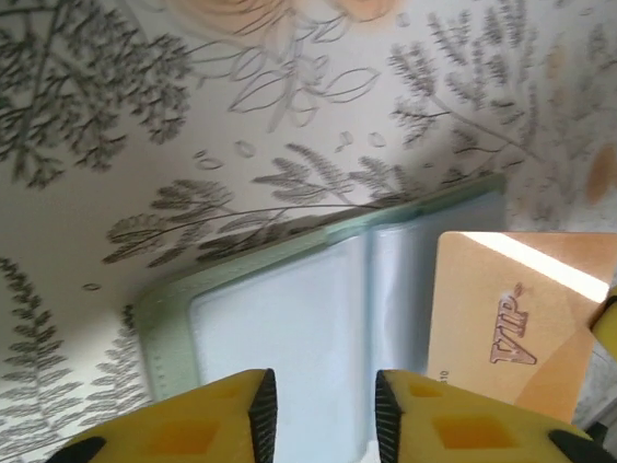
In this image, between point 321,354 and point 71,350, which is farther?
point 321,354

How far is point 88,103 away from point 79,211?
0.90 inches

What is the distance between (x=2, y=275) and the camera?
8.7 centimetres

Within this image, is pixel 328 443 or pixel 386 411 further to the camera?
pixel 328 443

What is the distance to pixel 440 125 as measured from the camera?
154mm

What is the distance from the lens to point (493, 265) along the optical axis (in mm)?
132

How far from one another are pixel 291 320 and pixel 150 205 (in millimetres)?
56

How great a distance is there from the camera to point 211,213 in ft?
0.363

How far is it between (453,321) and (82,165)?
11.8 cm

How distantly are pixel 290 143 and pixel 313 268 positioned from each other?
0.038 metres

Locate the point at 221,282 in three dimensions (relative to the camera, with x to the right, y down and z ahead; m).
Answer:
(-0.023, 0.014, 0.114)

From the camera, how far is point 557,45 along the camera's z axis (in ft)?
0.612

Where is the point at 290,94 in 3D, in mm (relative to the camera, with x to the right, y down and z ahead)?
(-5, -37, 114)

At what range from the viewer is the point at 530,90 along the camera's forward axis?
0.184 meters

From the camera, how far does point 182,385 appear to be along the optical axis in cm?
11.6

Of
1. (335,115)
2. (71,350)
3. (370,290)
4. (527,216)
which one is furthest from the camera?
(527,216)

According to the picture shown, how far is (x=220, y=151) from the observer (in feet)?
0.351
